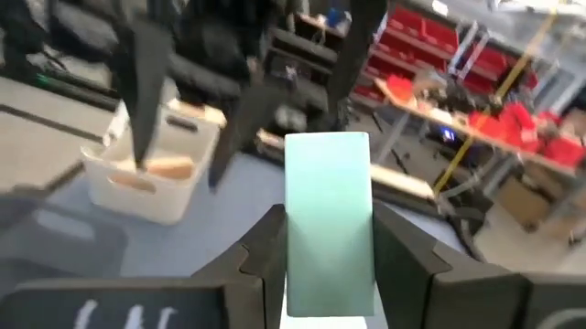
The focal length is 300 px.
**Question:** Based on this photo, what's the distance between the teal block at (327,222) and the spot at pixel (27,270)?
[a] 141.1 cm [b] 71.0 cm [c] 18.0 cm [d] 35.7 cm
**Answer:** d

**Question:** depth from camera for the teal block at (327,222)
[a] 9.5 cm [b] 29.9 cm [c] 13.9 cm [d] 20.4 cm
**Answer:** a

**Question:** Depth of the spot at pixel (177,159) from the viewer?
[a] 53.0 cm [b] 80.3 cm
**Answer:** a

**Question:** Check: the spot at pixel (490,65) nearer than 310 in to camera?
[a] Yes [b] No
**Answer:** a

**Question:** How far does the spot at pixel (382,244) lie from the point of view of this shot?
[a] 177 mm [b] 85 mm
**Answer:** b

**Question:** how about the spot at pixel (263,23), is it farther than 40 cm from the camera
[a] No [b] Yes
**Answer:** a

